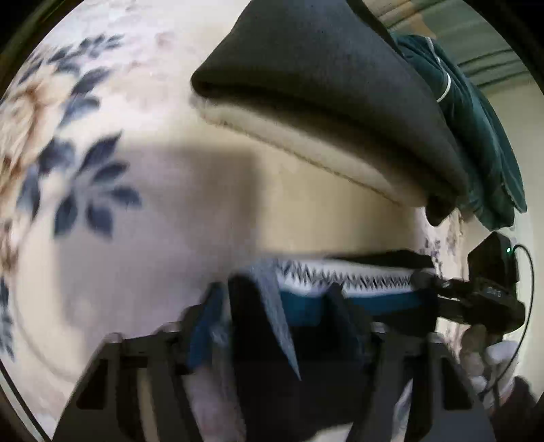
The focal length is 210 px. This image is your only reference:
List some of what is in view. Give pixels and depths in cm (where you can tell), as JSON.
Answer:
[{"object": "black garment", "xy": [323, 85]}, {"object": "dark green garment", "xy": [476, 119]}, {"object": "floral blanket", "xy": [102, 238], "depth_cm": 7.1}, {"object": "knitted sweater", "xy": [306, 303]}]

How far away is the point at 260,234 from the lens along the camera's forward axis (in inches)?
4.61

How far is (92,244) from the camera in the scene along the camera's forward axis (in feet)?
0.22

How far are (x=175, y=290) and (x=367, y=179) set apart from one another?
17.5 cm

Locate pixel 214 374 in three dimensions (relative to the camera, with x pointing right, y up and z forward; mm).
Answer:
(-31, -75, 90)

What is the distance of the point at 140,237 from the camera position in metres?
0.08

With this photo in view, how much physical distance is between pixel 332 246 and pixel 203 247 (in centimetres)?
9.3

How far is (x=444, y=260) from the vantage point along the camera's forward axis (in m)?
0.38

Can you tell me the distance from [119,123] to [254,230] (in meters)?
0.10

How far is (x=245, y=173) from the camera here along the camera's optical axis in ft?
0.38

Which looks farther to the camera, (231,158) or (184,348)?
(231,158)

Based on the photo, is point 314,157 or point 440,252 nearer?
point 314,157

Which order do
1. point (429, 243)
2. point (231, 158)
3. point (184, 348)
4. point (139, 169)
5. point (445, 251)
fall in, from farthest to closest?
point (445, 251)
point (429, 243)
point (231, 158)
point (139, 169)
point (184, 348)

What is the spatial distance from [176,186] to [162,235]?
0.03 m

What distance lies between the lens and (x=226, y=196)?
0.11 meters

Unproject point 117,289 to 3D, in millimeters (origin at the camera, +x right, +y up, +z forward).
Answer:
(-69, -25, 72)

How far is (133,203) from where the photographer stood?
8.1 cm

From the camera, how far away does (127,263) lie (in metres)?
0.08
